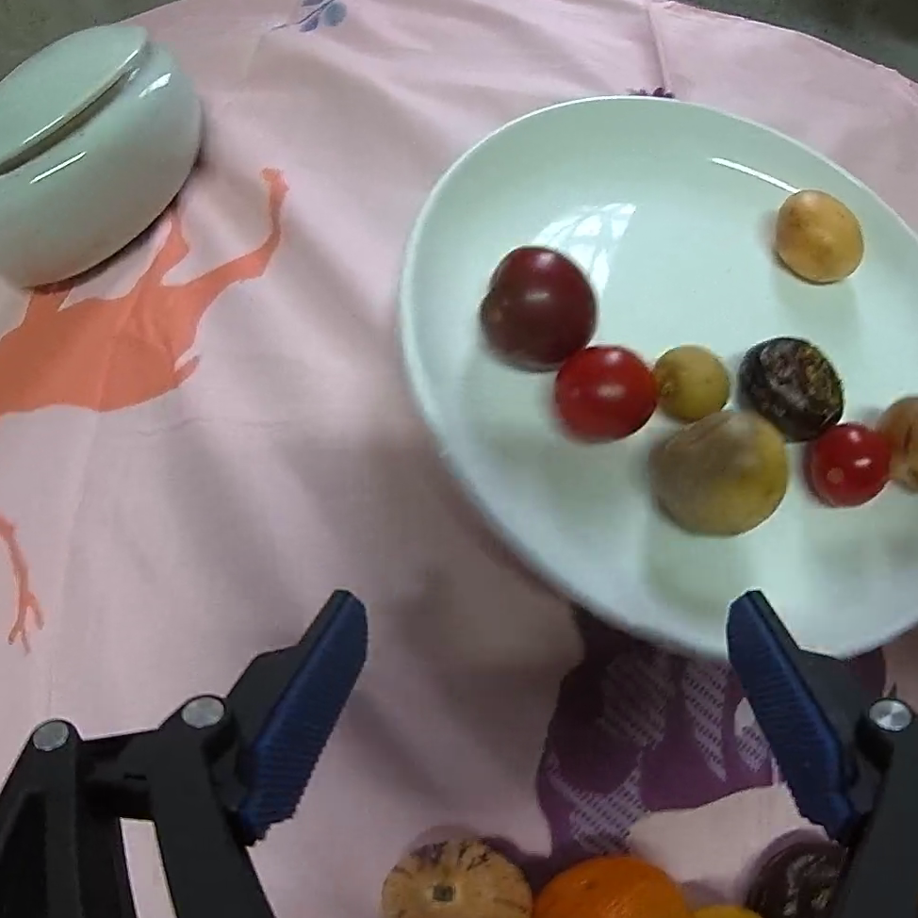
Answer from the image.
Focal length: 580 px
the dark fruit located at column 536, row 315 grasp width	3.6 centimetres
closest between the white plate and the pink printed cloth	the pink printed cloth
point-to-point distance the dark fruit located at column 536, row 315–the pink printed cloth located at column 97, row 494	17.1 centimetres
